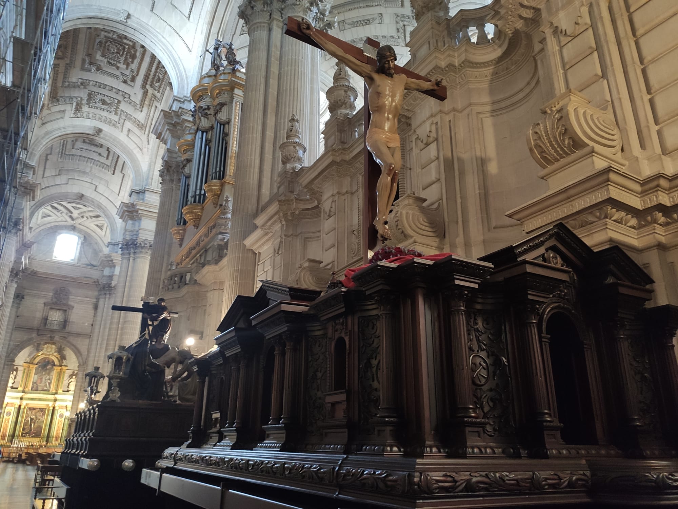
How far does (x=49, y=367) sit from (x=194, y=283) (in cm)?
2581

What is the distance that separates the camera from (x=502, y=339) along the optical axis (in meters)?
2.42

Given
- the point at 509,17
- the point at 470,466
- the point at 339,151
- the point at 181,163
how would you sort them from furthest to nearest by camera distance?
the point at 181,163
the point at 339,151
the point at 509,17
the point at 470,466

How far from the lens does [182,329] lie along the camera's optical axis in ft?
49.9

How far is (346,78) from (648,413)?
7206mm

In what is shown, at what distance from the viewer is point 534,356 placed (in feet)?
7.64

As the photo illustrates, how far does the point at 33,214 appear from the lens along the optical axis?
32.2 metres

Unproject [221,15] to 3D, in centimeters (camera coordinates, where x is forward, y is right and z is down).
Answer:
(1984, -445, -905)

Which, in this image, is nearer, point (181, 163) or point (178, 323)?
point (178, 323)

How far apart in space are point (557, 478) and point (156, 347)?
22.8ft

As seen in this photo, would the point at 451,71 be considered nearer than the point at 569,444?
No

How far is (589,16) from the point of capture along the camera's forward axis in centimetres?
455

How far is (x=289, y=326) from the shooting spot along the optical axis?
3.15m

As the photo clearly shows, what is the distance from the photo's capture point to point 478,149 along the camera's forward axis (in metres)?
5.97

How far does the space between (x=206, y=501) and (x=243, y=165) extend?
937 cm

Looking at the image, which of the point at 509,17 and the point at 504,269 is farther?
the point at 509,17

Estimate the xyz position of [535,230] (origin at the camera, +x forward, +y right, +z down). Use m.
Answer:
(3.97, 1.49, -0.18)

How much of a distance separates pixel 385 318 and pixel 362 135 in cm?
557

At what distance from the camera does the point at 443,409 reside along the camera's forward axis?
2.20m

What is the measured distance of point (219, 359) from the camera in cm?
440

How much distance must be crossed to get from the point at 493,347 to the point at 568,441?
734mm

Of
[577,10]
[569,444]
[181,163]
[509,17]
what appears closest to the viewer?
[569,444]

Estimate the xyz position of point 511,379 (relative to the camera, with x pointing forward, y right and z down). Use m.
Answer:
(2.35, 0.77, 0.56)
